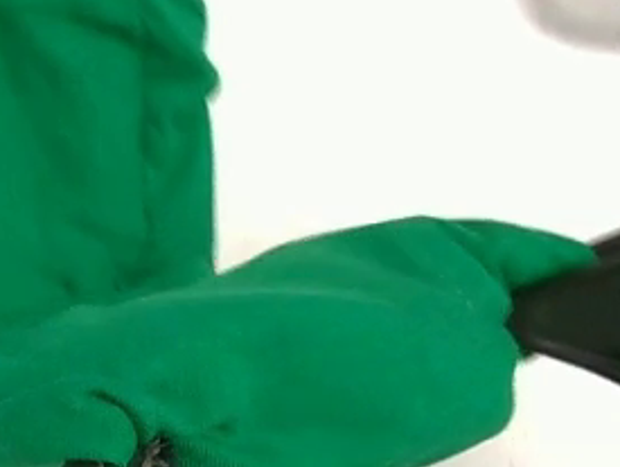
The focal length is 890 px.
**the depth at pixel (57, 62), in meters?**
The camera is 0.34 meters from pixel (57, 62).

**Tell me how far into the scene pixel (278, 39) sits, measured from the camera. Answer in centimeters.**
It's 44 centimeters away.

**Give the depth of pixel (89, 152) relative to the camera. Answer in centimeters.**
Maybe 34 centimeters.

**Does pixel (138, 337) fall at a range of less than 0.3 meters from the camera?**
yes

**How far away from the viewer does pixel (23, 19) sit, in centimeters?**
Looks like 33 centimeters.

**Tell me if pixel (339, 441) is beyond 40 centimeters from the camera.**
no

